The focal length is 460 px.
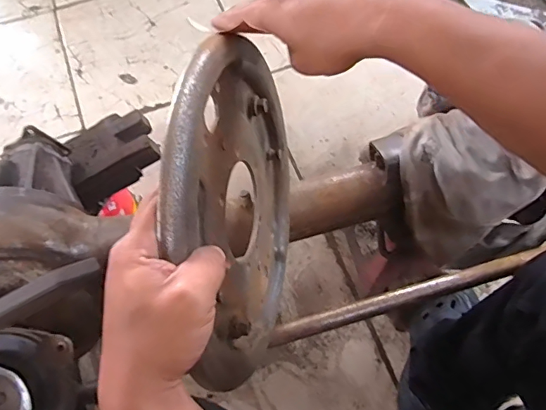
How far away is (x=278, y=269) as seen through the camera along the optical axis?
0.54 meters

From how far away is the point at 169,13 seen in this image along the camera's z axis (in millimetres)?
1160

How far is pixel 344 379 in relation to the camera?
78.9 cm

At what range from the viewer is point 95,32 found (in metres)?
1.13

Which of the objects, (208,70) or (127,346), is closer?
(127,346)

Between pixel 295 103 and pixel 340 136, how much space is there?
12.6 cm

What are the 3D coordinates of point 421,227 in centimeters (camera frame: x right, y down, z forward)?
(19.5, 3.0, 61.0)

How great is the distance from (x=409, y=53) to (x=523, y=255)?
333 mm

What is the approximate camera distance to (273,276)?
526 mm

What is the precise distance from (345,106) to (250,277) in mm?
671

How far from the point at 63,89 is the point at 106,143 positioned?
397 millimetres

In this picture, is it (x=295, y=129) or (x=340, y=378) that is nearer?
(x=340, y=378)

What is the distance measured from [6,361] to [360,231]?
2.057ft

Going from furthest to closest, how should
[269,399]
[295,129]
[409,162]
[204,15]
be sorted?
[204,15]
[295,129]
[269,399]
[409,162]

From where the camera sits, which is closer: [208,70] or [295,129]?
[208,70]

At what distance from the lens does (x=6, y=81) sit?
1.07 metres

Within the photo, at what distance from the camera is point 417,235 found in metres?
0.62

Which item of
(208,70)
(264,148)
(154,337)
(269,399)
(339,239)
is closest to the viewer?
(154,337)

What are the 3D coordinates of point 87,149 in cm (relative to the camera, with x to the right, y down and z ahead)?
(-31.1, -9.3, 77.9)

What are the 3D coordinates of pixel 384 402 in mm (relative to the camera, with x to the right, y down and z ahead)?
(186, 328, 771)

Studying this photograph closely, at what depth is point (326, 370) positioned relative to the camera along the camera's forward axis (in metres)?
0.80

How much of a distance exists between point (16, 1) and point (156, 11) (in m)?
0.36

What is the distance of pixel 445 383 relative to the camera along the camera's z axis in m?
0.64
